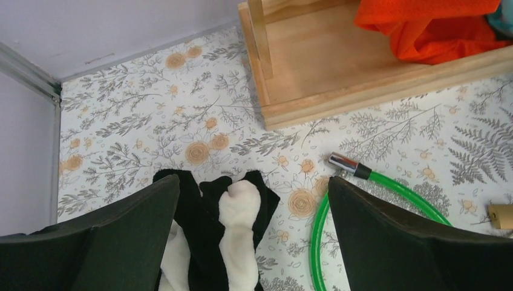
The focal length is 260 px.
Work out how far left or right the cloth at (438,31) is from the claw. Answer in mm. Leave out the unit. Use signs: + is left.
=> -286
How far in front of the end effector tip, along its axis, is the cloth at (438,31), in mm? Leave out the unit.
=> 318
